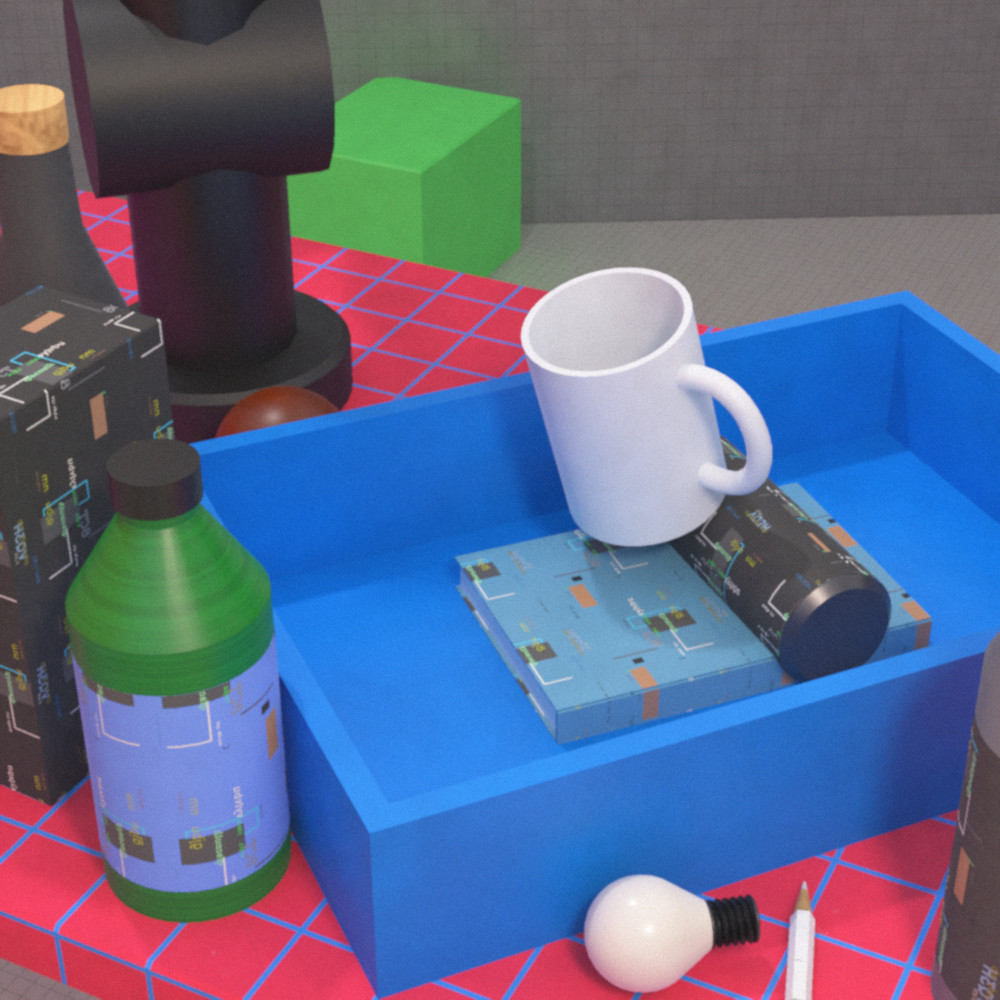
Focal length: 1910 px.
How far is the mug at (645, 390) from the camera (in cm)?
80.5
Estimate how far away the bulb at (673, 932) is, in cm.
63.0
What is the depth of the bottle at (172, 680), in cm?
63.7
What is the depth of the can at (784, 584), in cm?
79.8
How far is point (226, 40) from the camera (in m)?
0.87
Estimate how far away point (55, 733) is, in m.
0.72
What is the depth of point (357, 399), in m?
1.00
